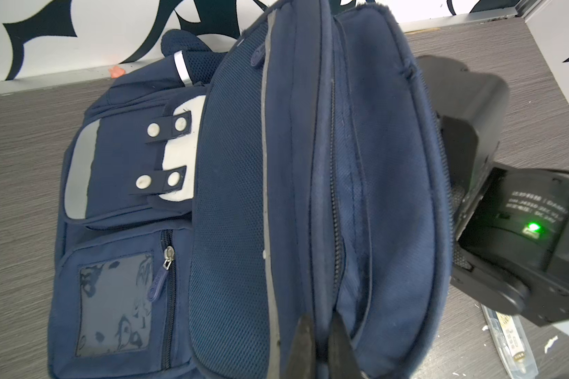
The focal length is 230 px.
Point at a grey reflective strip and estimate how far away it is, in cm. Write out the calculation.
Position in the image: (75, 196)
Opposite edges: (73, 218), (86, 125)
Size in pixels = √((86 − 73)² + (218 − 125)²) = 94 px
True size ≈ 10.3 cm
Distance from the camera = focal length × true size ÷ size in pixels = 230 × 10.3 ÷ 94 = 25.2 cm
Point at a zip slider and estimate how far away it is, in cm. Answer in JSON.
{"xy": [169, 253], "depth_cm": 24.0}
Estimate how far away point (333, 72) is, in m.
0.099
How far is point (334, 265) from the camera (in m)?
0.087
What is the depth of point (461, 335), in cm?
33.8
